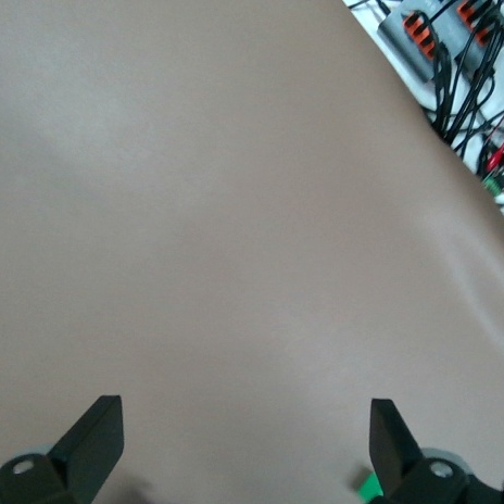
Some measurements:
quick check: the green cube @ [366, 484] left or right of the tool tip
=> Right.
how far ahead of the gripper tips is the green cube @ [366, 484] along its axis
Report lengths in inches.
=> 13.7 in.
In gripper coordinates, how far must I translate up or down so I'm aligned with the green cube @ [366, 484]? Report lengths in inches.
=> 9.8 in down.
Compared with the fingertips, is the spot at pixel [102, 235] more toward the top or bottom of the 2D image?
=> Top.
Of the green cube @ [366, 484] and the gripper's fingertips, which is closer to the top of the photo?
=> The gripper's fingertips.
